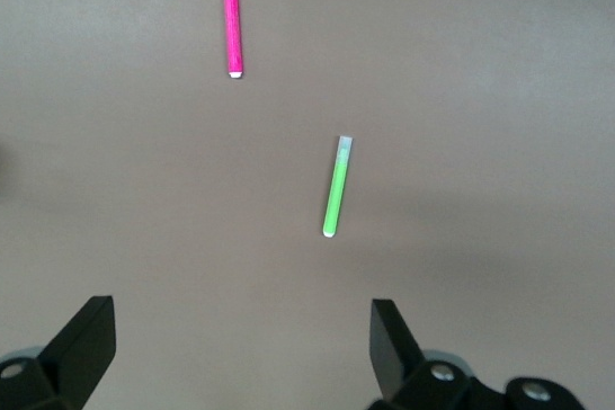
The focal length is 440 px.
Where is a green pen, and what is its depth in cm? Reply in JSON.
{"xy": [336, 187], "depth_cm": 55.8}
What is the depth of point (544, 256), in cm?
58.0
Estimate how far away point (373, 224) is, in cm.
57.4
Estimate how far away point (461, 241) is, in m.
0.578
